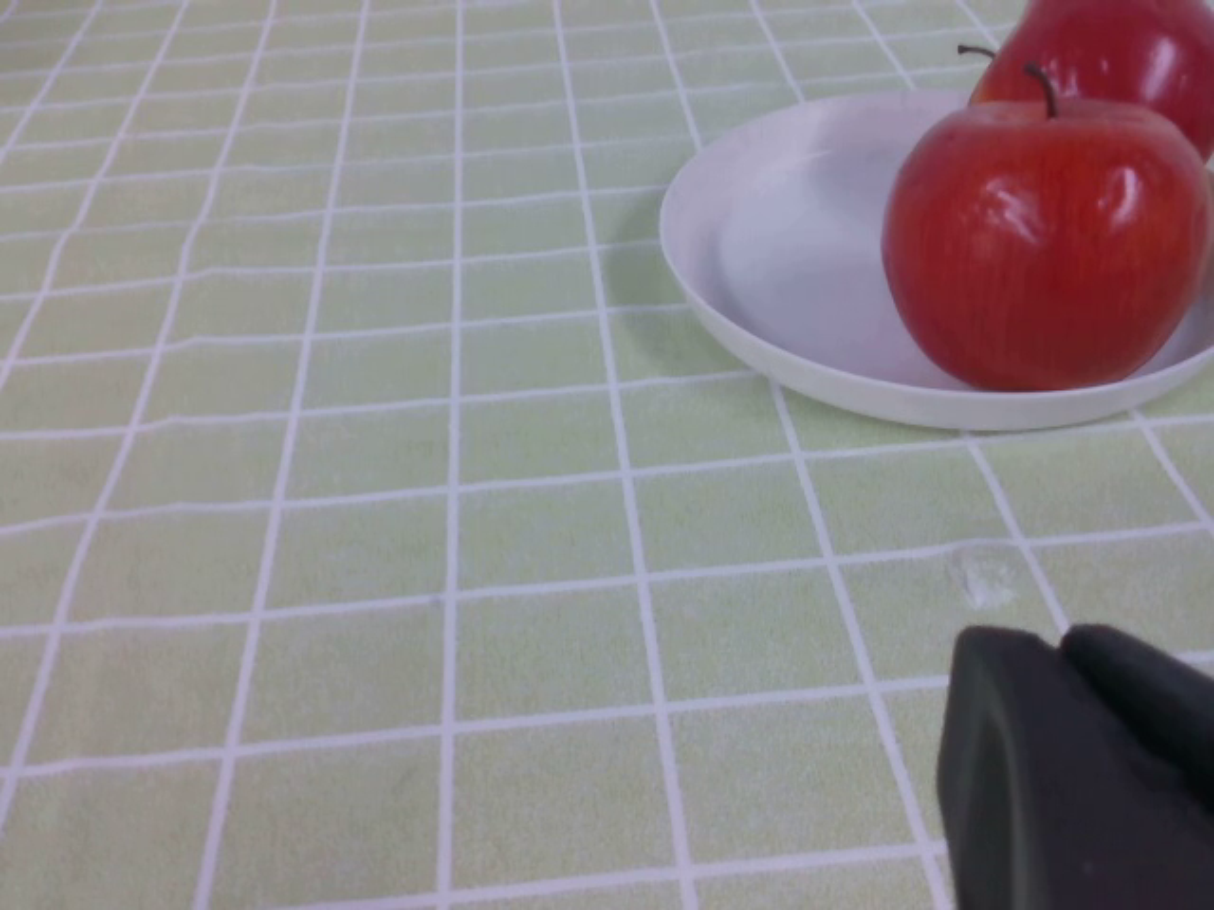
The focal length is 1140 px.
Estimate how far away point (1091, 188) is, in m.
0.28
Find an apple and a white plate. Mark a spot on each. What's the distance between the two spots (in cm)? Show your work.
Apple: at (1048, 232), depth ≈ 28.4 cm
White plate: at (772, 213), depth ≈ 41.2 cm
Difference across the image ≈ 5.9 cm
Depth difference = 41.2 - 28.4 = 12.8 cm
Distance = √(difference across the image² + depth difference²) = √(5.9² + 12.8²) = 14.1 cm
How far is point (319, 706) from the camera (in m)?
0.27
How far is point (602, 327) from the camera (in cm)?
37.1
